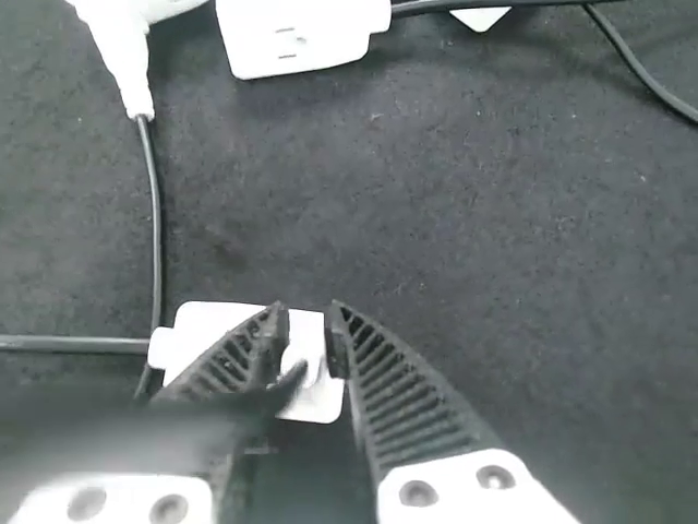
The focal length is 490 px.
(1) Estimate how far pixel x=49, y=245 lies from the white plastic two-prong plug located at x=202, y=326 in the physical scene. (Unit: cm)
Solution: 6.4 centimeters
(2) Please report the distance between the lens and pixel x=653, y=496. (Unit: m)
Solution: Depth: 0.146 meters.
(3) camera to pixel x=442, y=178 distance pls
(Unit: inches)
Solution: That's 6.6 inches.
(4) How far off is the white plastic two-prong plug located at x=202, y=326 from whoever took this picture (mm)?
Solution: I'd estimate 138 millimeters.
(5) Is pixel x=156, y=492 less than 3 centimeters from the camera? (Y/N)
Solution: N
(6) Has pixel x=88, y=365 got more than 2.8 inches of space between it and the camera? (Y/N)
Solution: Y
